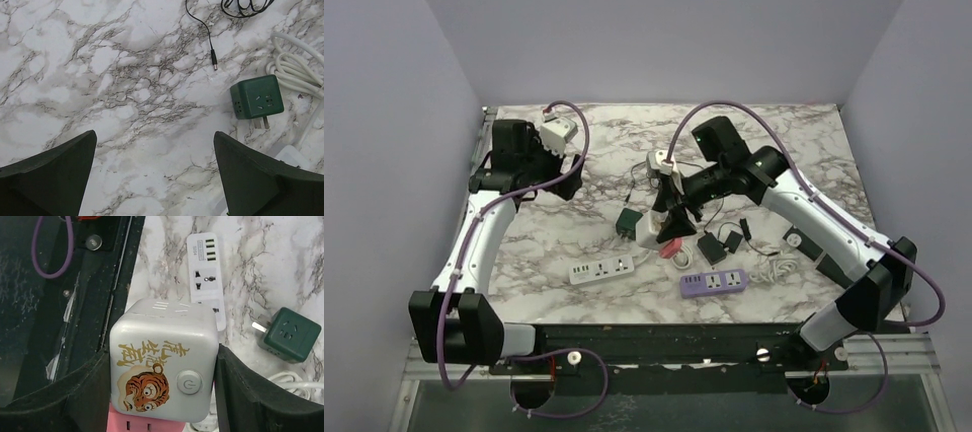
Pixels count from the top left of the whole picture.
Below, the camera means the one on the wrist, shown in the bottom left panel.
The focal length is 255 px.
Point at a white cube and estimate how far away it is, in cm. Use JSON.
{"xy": [165, 335], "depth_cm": 12.7}
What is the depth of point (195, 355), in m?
0.129
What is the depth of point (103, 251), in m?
0.447
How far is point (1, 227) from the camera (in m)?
0.483
